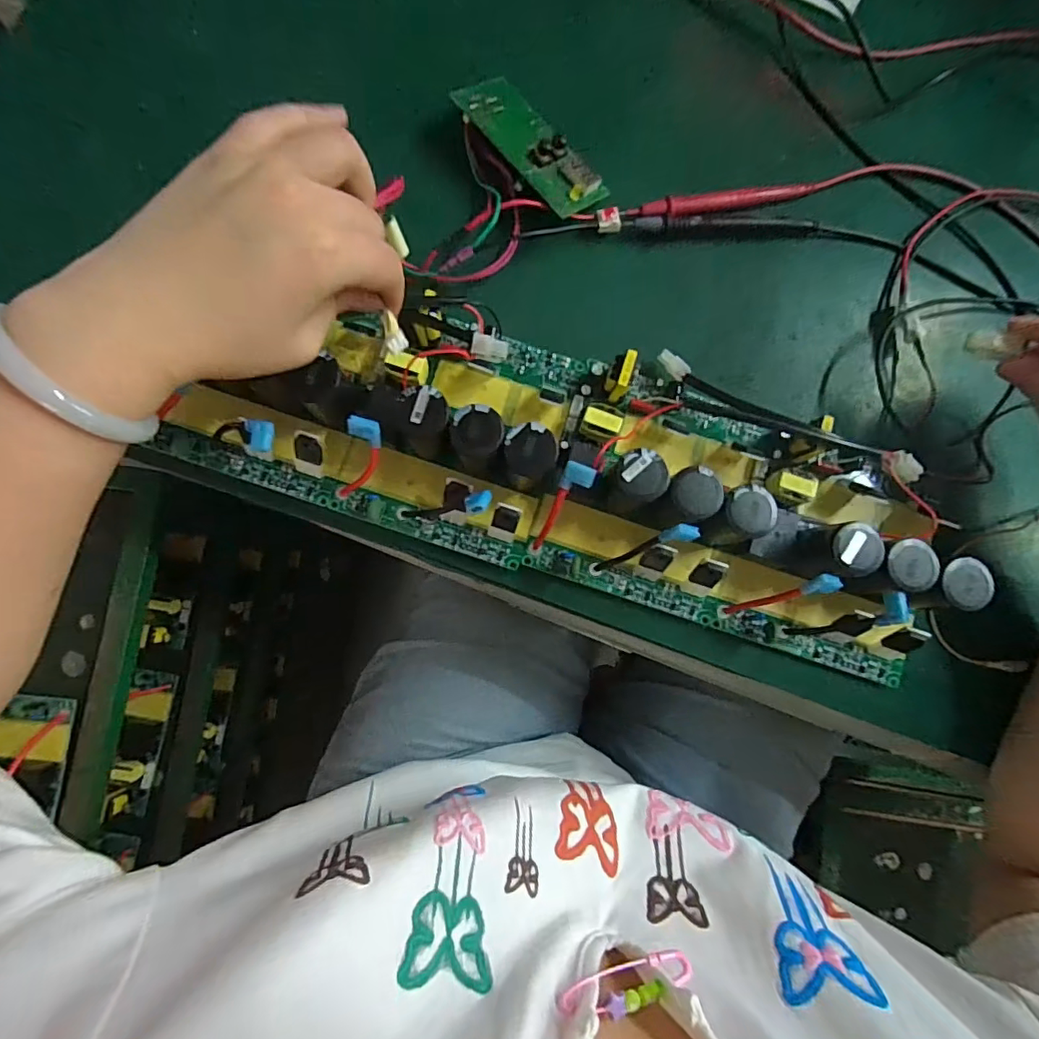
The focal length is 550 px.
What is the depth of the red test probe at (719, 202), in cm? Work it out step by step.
Edges: (622, 212), (814, 192)
Real size ≈ 12.8 cm
Size in pixels = √((814 − 622)² + (212 − 192)²) = 193 px
Distance = focal length × real size ÷ size in pixels = 550 × 12.8 ÷ 193 = 36.5 cm
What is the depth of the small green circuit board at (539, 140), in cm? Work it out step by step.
Edges: (470, 85), (591, 210)
Real size ≈ 11.1 cm
Size in pixels = √((591 − 470)² + (210 − 85)²) = 174 px
Distance = focal length × real size ÷ size in pixels = 550 × 11.1 ÷ 174 = 35.1 cm
